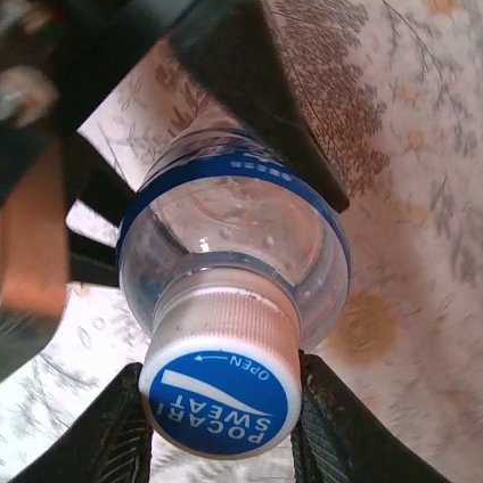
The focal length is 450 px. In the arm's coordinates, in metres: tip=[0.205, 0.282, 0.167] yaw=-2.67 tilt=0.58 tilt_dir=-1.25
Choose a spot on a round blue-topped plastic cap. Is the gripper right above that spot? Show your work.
Round blue-topped plastic cap: at (220, 402)
Spot straight below the gripper: (219, 380)
Error right in the picture ≈ -0.001 m
Error up in the picture ≈ 0.000 m
Picture right, in the arm's axes = (cos(yaw), sin(yaw)) = (cos(-2.67), sin(-2.67)) = (-0.891, -0.454)
Picture up, in the arm's axes = (-sin(yaw), cos(yaw)) = (0.454, -0.891)
Move = error right × picture right + error up × picture up = -0.001 × (-0.891, -0.454) + 0.000 × (0.454, -0.891) = (0.001, 0.000) m
New position = tip + move = (0.205, 0.282) + (0.001, 0.000) = (0.206, 0.282) m
Distance to move = √(0.001² + 0.000²) = 0.001 m
Lined up (within 0.02 m)? 0.001 < 0.02, so yes
